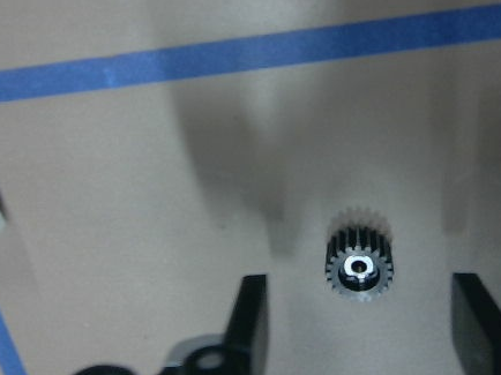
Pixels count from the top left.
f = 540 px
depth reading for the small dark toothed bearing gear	171 millimeters
